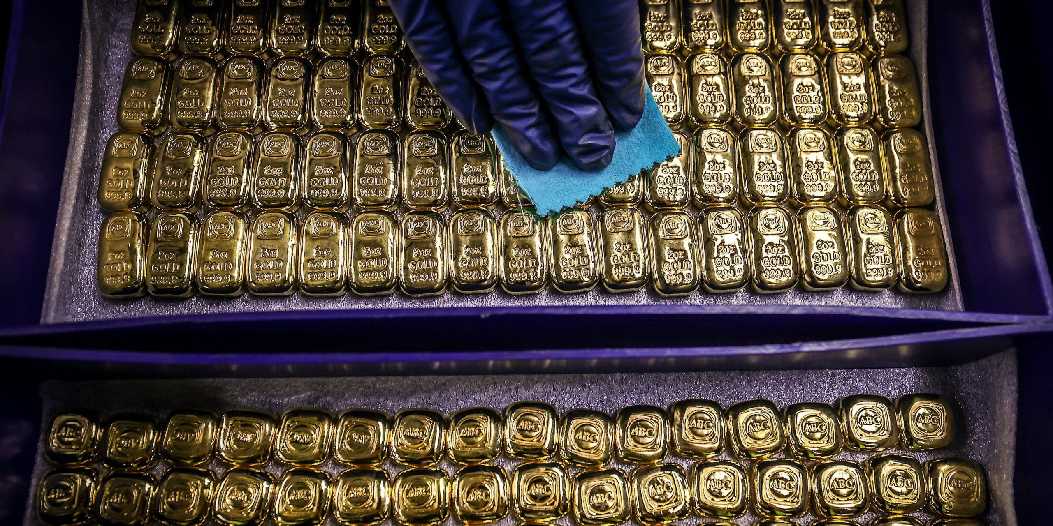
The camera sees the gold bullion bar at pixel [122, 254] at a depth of 37 cm.
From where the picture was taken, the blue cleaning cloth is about 36 cm away.
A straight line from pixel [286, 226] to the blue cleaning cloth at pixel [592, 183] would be 14 cm long.
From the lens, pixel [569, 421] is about 35 cm away.
